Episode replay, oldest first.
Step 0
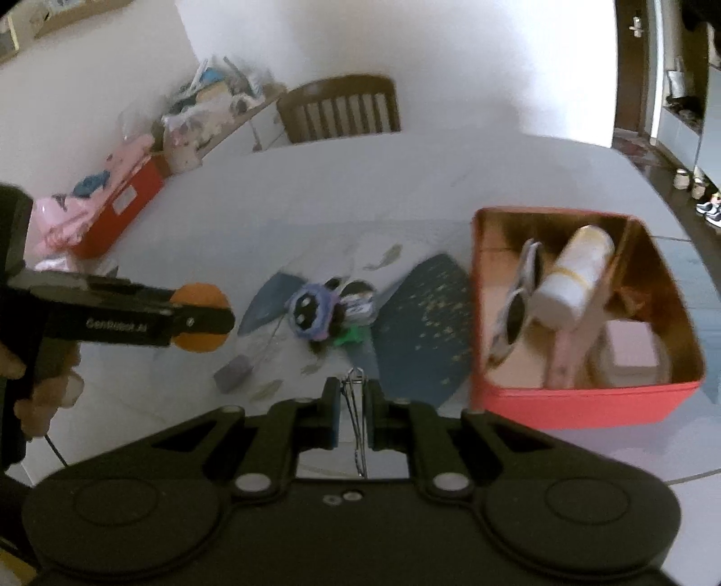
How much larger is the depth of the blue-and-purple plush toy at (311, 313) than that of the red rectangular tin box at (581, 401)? ~0.110 m
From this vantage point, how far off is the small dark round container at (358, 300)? ~0.306 m
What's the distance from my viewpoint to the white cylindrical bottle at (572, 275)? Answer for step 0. ~0.224 m
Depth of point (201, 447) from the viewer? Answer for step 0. ~0.066 m
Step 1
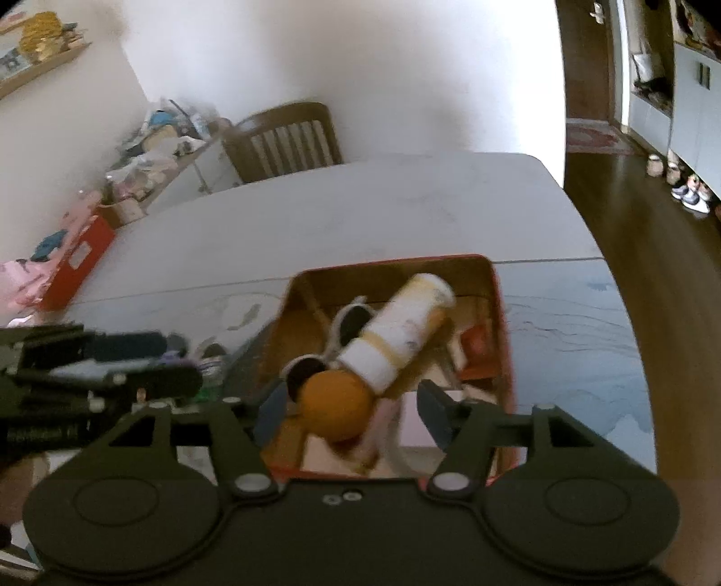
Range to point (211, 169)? ~1.071 m
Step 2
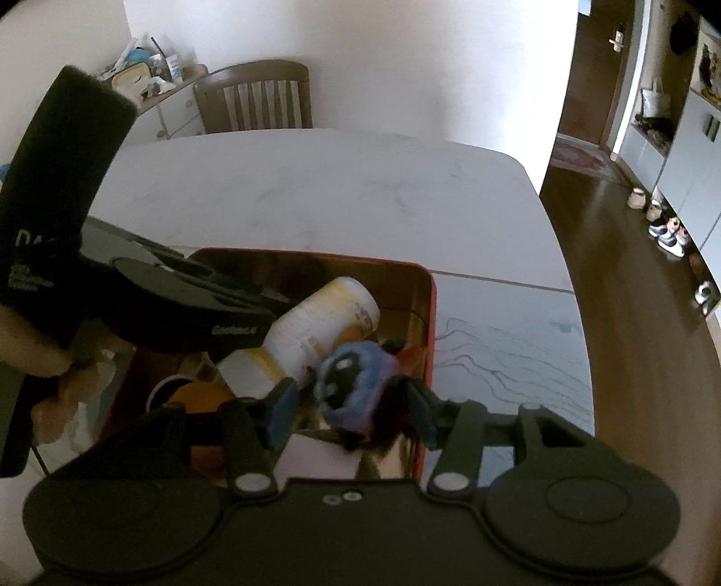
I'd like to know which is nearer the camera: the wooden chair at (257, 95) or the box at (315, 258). The box
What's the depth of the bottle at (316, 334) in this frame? ~0.201 m
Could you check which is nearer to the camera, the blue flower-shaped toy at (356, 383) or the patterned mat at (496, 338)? The blue flower-shaped toy
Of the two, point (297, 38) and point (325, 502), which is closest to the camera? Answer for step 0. Point (325, 502)
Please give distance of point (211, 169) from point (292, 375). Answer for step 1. ~1.093 m
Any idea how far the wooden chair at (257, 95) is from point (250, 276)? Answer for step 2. ~1.064 m
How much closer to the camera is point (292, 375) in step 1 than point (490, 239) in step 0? 0.050 m
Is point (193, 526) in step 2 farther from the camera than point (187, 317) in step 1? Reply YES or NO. NO
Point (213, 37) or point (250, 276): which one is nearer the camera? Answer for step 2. Point (250, 276)
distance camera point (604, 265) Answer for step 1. ~0.289 m
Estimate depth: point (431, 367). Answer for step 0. ~0.265 m
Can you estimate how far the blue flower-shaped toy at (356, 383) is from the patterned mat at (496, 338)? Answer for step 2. ~0.155 m
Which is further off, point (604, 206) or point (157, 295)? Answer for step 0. Point (604, 206)
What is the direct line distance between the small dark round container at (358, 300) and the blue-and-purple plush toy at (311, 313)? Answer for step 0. ~0.052 m
